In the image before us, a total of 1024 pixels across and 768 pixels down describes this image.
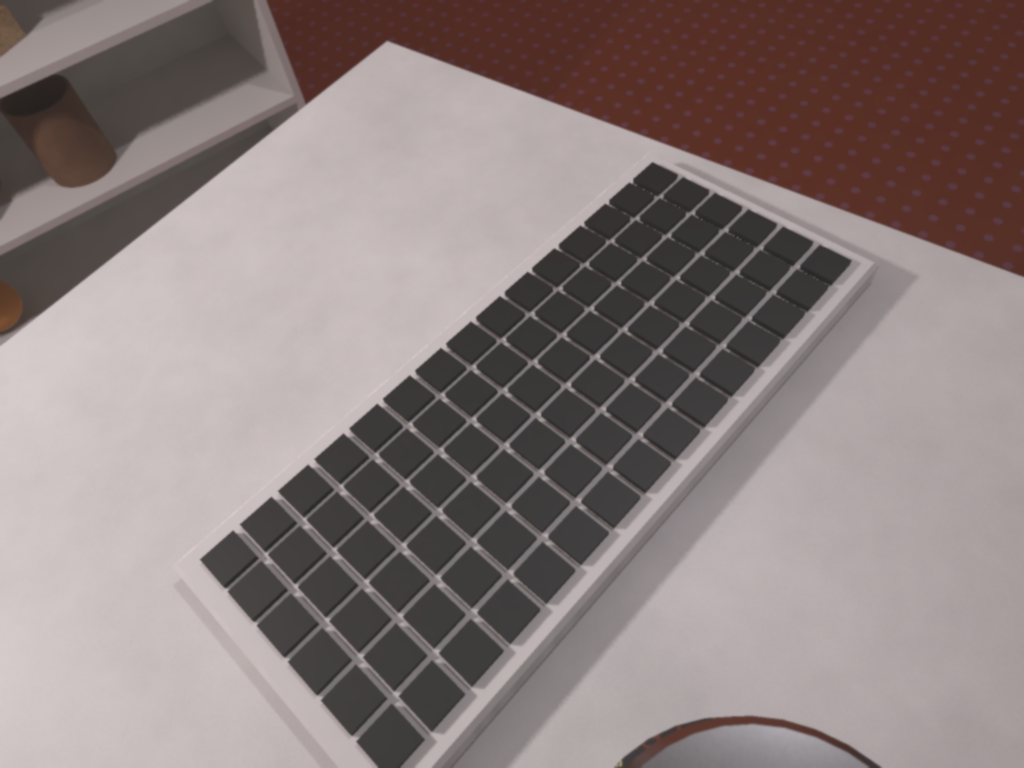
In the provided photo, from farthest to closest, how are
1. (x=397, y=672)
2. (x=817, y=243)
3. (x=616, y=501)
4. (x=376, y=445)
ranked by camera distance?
(x=817, y=243) → (x=376, y=445) → (x=616, y=501) → (x=397, y=672)

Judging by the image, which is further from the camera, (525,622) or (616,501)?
(616,501)

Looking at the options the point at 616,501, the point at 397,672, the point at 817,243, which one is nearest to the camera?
the point at 397,672

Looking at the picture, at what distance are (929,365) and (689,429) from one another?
0.114 m

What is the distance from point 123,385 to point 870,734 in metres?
0.346

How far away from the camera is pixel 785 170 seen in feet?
5.076

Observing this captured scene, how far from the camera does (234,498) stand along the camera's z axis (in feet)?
1.065

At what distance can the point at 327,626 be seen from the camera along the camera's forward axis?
27.5 centimetres

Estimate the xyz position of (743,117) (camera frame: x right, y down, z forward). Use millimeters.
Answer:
(504, -580, 1651)

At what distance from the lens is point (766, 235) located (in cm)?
35.5

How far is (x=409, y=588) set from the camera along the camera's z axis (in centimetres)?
27.7

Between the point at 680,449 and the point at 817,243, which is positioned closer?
the point at 680,449

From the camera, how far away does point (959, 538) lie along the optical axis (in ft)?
0.929

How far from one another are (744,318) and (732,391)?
41 mm

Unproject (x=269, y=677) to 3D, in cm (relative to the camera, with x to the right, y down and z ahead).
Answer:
(-8.6, 10.3, 26.7)

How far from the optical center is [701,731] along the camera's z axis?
0.148 m

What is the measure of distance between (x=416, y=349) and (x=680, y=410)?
0.127 metres

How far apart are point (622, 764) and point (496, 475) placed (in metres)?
0.146

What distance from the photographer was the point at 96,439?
1.146ft

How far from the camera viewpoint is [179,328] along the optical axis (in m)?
0.382

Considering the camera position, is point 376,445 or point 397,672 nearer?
point 397,672

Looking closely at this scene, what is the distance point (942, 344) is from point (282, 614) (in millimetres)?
295

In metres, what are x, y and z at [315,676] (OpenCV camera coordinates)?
(-0.068, 0.101, 0.263)
